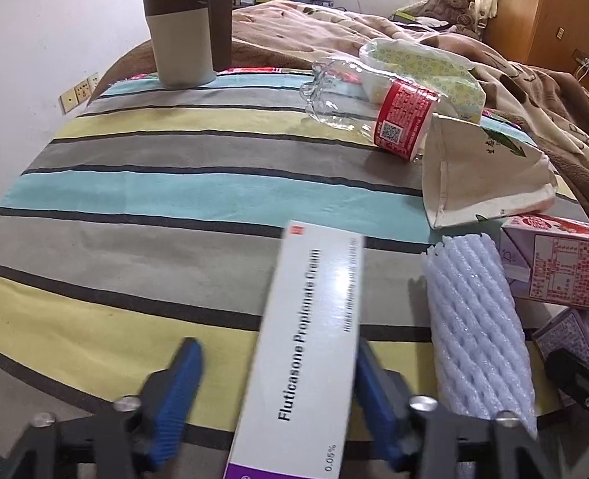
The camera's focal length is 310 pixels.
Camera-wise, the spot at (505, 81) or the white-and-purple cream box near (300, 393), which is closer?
In the depth comparison of the spot at (505, 81) and the white-and-purple cream box near (300, 393), the closer one is the white-and-purple cream box near (300, 393).
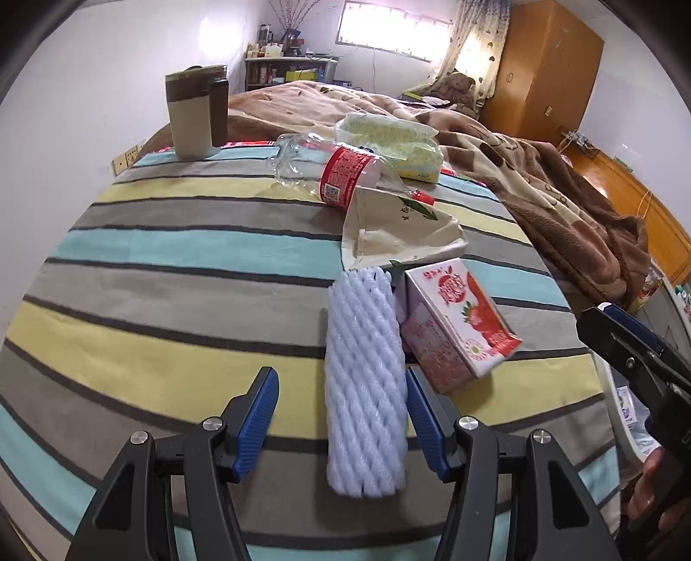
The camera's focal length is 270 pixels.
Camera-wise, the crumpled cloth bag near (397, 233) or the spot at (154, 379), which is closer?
In the depth comparison of the crumpled cloth bag near (397, 233) and the spot at (154, 379), the closer one is the spot at (154, 379).
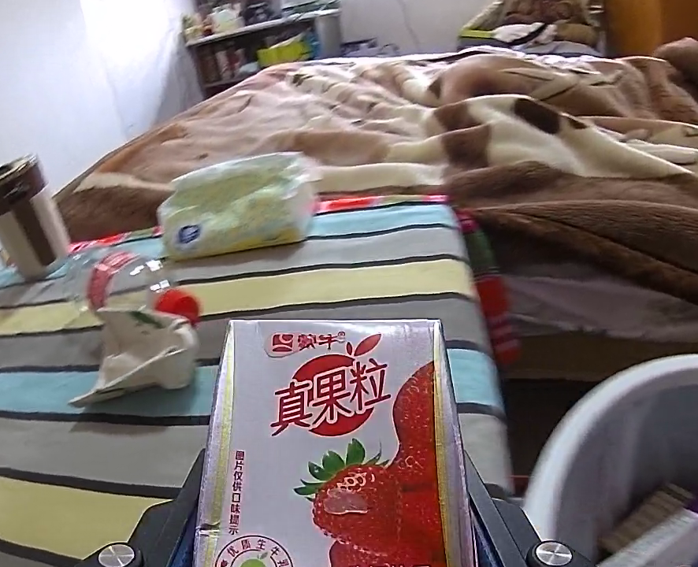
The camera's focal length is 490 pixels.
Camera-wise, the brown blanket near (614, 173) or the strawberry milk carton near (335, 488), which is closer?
In the depth comparison of the brown blanket near (614, 173) and the strawberry milk carton near (335, 488), the closer one is the strawberry milk carton.
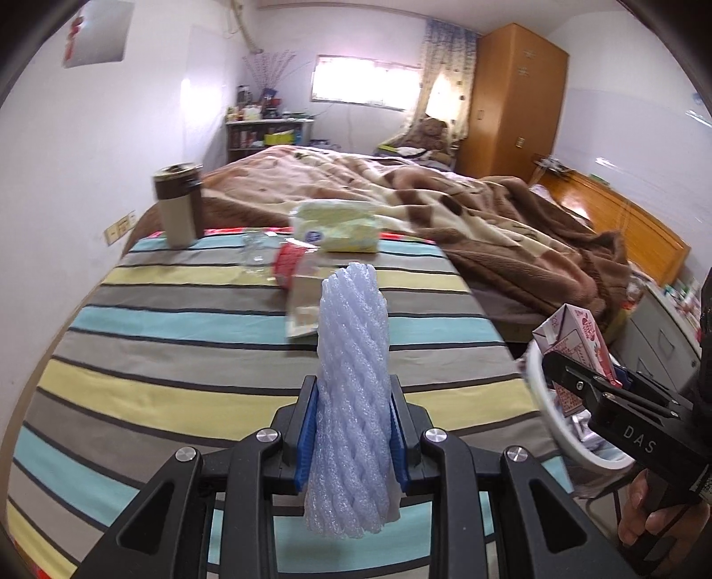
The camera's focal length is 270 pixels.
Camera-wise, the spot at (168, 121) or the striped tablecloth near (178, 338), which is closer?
In the depth comparison of the spot at (168, 121) and the striped tablecloth near (178, 338), the closer one is the striped tablecloth near (178, 338).
